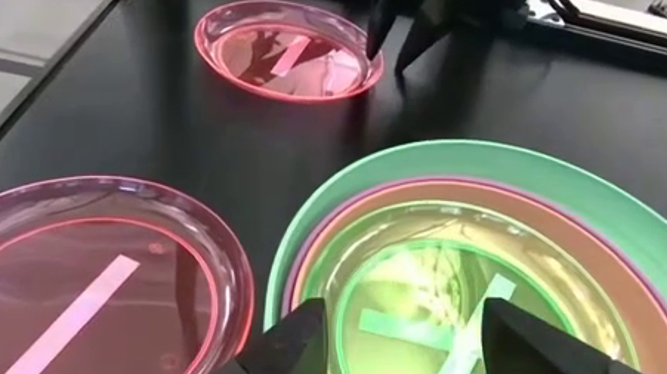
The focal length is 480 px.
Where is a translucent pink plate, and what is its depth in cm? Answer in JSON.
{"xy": [277, 46], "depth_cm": 42.2}
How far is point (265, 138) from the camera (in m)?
0.34
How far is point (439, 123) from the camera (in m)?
0.40
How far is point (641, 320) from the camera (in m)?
0.25
